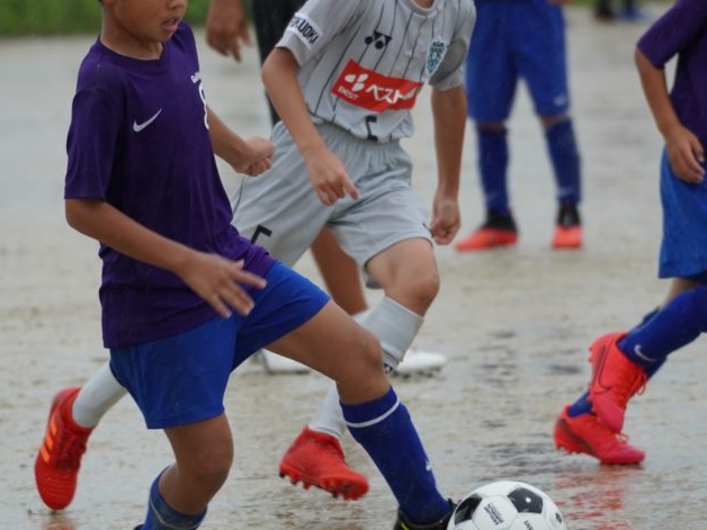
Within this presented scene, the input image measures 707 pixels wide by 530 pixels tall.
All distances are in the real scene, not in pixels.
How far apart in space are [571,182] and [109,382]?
795 centimetres

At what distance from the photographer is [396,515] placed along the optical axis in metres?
9.31

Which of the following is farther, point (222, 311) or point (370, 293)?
point (370, 293)

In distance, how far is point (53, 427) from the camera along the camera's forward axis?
10190mm

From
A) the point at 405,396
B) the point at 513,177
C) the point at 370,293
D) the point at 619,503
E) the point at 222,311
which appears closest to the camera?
the point at 222,311

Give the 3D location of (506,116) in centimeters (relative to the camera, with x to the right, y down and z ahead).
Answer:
(75, -73, 1819)

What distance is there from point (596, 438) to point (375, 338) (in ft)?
6.22

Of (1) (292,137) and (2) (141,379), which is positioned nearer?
(2) (141,379)

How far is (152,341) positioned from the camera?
809cm

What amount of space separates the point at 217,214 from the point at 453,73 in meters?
2.54

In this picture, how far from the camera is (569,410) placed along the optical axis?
10.5 meters

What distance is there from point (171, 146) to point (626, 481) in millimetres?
2597

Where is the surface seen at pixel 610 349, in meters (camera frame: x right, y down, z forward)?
(0.75, 0.25, 10.75)

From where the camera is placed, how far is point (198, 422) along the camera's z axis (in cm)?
810

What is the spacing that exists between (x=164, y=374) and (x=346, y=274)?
4957 mm

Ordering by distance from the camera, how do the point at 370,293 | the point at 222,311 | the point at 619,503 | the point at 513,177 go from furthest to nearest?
1. the point at 513,177
2. the point at 370,293
3. the point at 619,503
4. the point at 222,311

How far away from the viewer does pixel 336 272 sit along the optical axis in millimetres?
13001

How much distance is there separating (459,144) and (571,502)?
1378 millimetres

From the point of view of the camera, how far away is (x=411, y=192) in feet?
35.3

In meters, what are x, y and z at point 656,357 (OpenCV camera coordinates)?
(0.87, 0.27, 10.64)

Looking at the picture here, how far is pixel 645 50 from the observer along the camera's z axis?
1059 centimetres

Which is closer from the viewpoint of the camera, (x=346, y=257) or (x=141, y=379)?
(x=141, y=379)

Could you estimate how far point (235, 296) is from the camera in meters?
7.70
